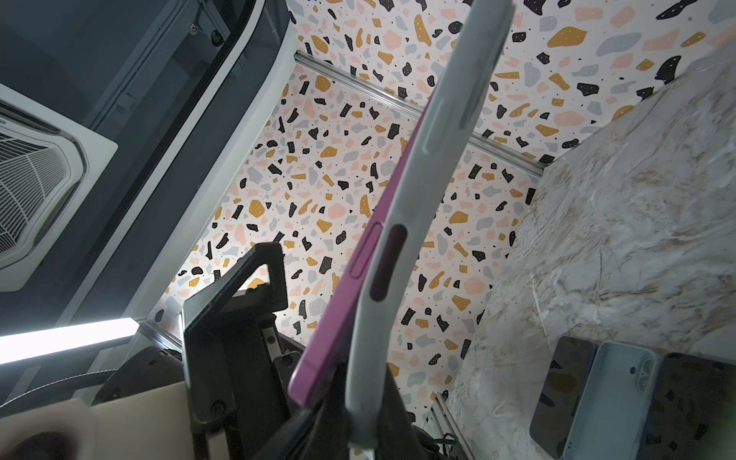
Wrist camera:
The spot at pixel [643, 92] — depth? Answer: 51.9 centimeters.
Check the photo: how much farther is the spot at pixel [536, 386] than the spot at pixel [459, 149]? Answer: 34.8 centimeters.
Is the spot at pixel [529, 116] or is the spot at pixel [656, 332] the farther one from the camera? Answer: The spot at pixel [529, 116].
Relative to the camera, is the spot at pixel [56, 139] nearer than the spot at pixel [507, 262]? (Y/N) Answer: N.
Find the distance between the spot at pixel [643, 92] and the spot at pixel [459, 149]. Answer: 74.2 centimeters.
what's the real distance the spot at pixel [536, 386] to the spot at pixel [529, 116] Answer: 62.4 centimeters.
